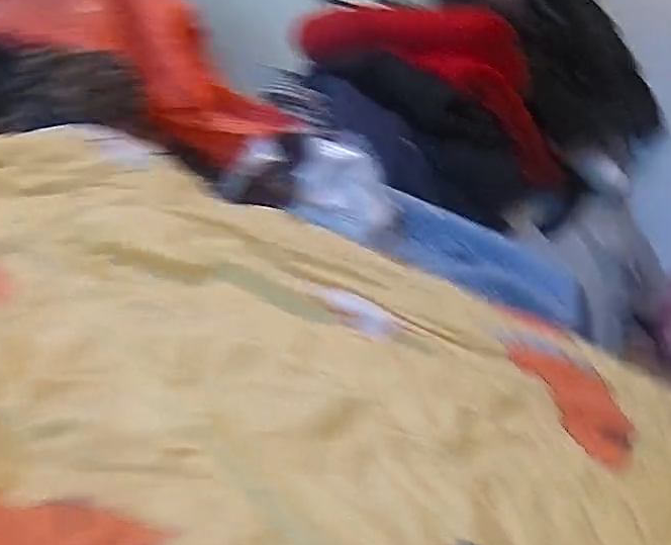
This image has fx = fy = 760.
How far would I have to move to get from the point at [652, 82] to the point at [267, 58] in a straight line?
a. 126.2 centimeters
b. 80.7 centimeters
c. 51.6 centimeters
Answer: a
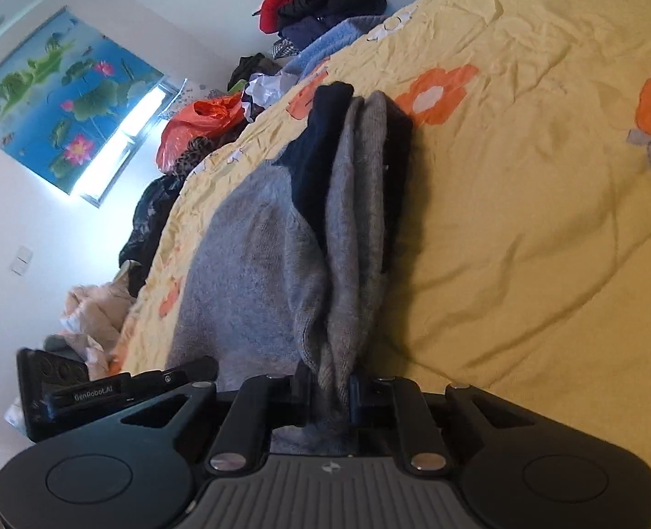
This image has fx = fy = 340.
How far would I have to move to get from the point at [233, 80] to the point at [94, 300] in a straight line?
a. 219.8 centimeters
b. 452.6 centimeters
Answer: a
